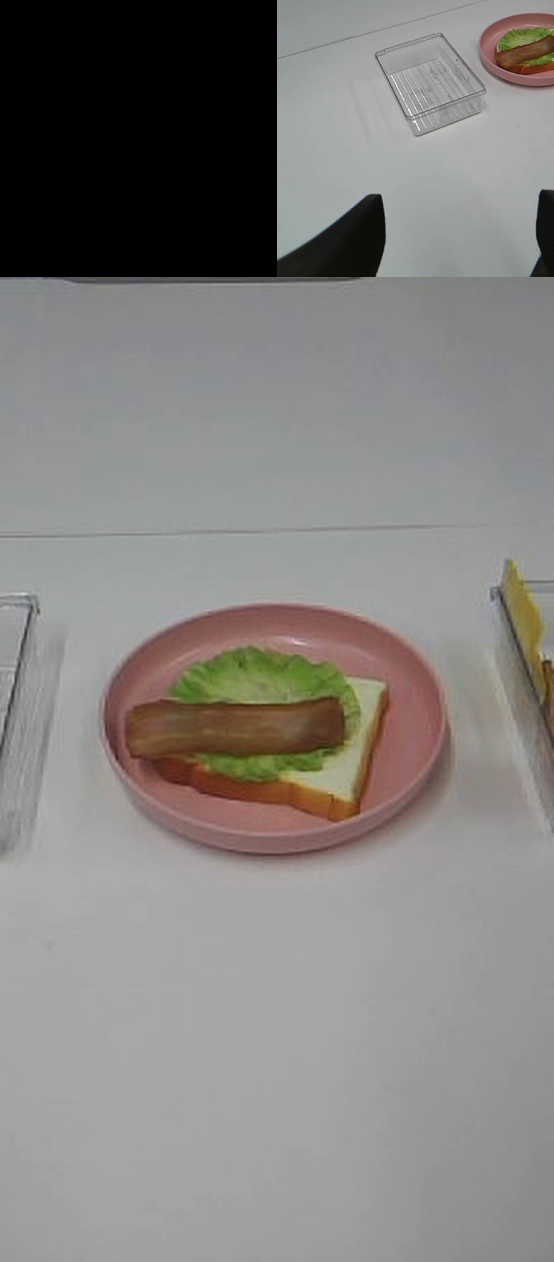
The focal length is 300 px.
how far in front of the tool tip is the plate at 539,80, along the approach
16.0 inches
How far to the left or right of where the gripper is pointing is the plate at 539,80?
right 5.6 inches
